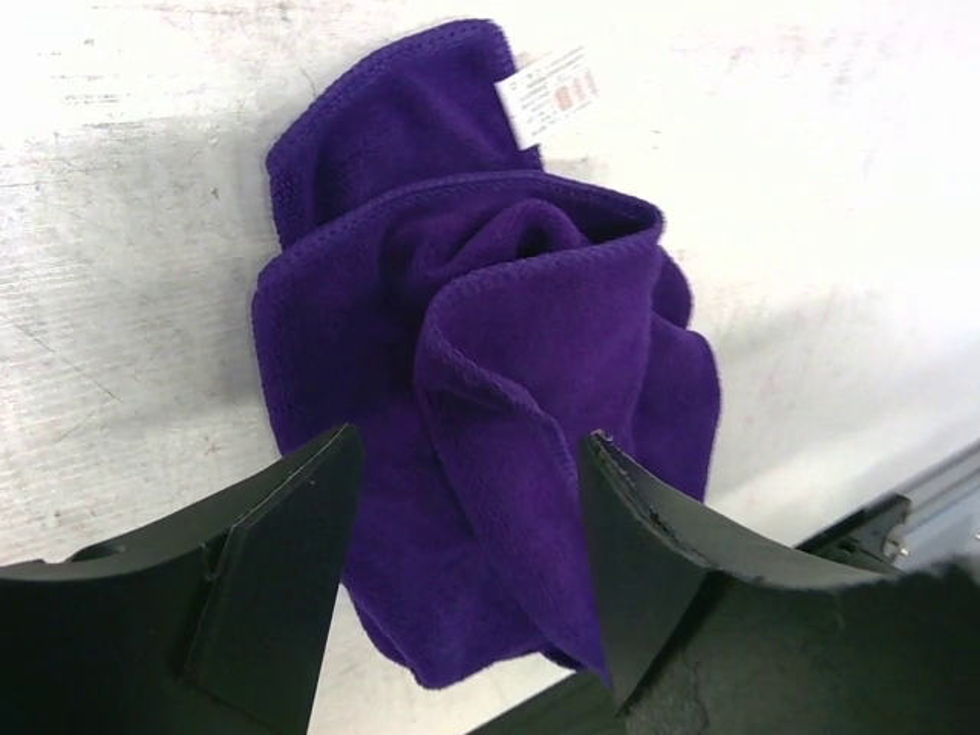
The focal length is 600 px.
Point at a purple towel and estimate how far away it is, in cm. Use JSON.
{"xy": [478, 307], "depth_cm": 17.8}
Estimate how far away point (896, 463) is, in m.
0.457
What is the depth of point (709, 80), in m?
0.248
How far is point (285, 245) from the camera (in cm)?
17.7
